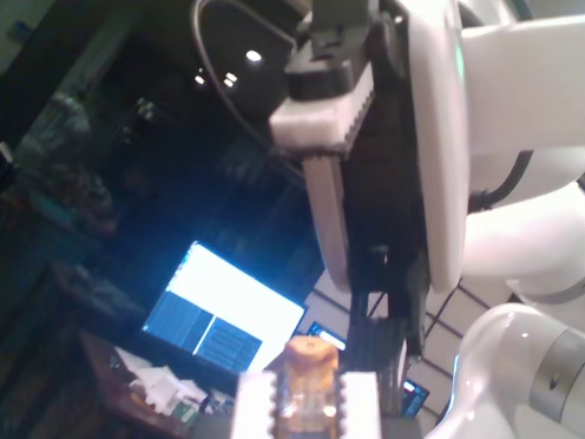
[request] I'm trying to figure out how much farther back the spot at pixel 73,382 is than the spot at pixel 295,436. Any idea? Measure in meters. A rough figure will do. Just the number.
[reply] 2.1
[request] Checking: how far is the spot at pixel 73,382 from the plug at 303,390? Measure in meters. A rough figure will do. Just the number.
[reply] 2.2
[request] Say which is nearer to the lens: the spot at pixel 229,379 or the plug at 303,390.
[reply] plug at 303,390
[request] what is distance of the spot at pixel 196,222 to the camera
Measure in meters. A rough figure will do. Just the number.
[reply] 3.1
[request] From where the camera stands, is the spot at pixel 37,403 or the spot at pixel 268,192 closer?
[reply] spot at pixel 37,403
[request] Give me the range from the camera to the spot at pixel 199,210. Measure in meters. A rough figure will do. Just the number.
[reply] 3.2
